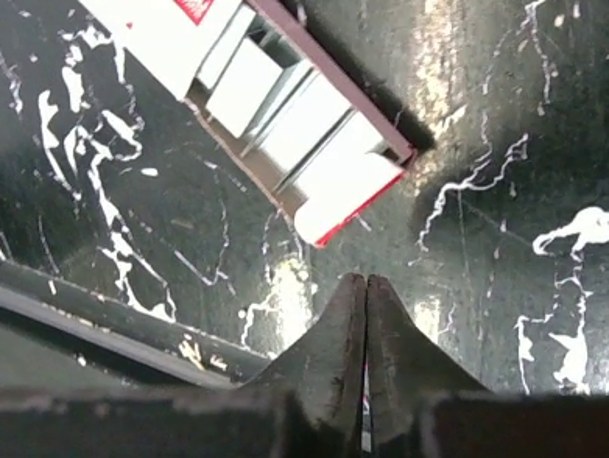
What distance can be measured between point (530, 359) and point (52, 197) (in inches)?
7.10

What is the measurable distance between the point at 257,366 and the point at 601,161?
0.480 feet

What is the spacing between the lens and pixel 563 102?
0.402ft

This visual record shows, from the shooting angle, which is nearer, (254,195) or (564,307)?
(564,307)

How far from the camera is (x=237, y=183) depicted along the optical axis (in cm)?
18.5

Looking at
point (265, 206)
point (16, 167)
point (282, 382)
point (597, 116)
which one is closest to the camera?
point (282, 382)

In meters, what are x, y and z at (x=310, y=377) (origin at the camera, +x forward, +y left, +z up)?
(0.086, -0.001, -0.021)

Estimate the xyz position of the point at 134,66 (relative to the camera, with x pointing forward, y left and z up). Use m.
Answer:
(0.184, 0.049, 0.048)

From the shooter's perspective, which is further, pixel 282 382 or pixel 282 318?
pixel 282 318

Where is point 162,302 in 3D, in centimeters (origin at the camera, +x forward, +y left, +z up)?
(23.5, 5.2, -2.7)

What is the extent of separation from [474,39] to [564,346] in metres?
0.081

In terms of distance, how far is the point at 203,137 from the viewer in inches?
7.23

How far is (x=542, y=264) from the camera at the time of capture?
0.143 metres

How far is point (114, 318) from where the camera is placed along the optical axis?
267mm

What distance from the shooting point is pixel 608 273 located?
0.135 m

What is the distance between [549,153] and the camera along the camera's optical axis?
130 millimetres

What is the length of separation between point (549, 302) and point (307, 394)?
0.297 feet

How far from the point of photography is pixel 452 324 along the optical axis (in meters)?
0.167

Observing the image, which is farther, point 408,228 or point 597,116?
point 408,228

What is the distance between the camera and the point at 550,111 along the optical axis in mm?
125

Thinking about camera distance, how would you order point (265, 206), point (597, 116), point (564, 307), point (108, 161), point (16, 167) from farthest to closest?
point (16, 167), point (108, 161), point (265, 206), point (564, 307), point (597, 116)

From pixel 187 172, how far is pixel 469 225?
0.298ft

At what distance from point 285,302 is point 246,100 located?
0.071m
